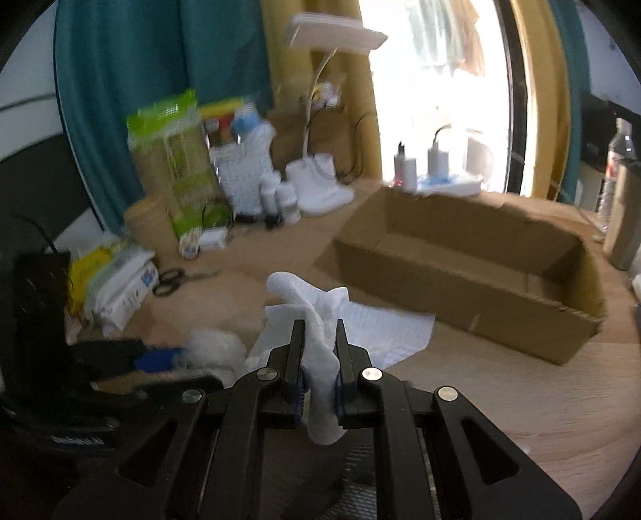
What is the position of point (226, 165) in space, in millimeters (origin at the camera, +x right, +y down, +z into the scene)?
(-154, -165, 381)

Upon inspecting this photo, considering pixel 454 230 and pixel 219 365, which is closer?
pixel 219 365

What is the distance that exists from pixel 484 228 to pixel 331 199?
259 millimetres

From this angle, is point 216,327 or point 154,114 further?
point 154,114

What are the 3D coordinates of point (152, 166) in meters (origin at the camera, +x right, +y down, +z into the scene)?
(-0.274, -0.158, 0.323)

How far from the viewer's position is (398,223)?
0.30m

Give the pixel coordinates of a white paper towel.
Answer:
[320, 320]

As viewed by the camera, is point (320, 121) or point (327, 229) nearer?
point (327, 229)

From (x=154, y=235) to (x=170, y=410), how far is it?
346mm

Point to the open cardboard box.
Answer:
(468, 275)

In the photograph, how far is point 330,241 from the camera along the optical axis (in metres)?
0.34

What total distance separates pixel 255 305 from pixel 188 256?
17.9 cm

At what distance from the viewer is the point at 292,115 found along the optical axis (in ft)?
1.28

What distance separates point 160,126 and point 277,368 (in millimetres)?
435

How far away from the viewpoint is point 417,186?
1.197ft

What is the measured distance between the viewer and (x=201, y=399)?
0.06 m

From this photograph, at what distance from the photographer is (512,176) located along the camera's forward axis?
2.943ft

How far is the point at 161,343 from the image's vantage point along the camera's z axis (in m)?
0.24

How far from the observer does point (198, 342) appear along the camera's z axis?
0.15m
